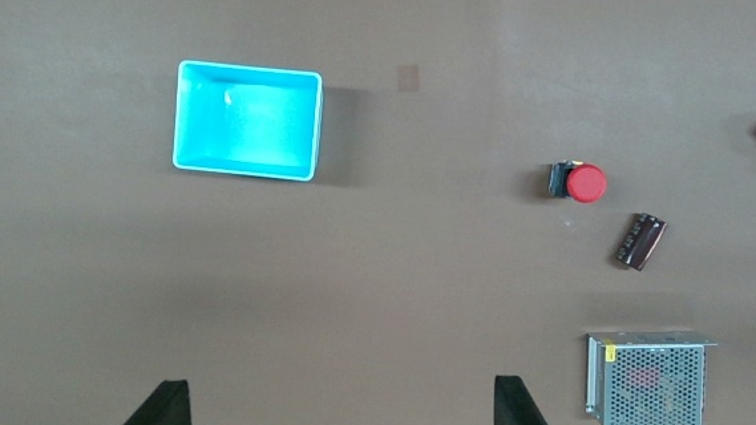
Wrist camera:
Before the grasp: does the red cap at (587, 179) fit within a 2 cm grip aperture?
A) No
B) Yes
A
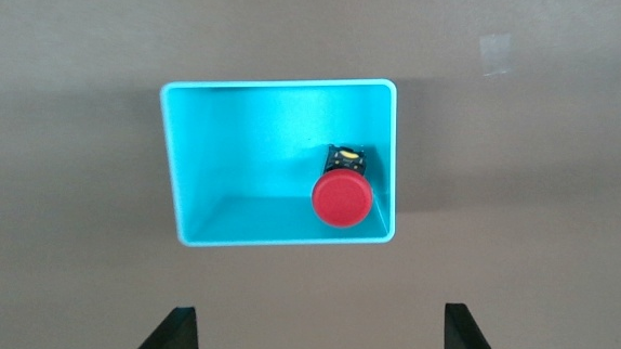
Before the grasp: does the red button at (342, 194) fit within a 7 cm grip aperture?
A) No
B) Yes
B
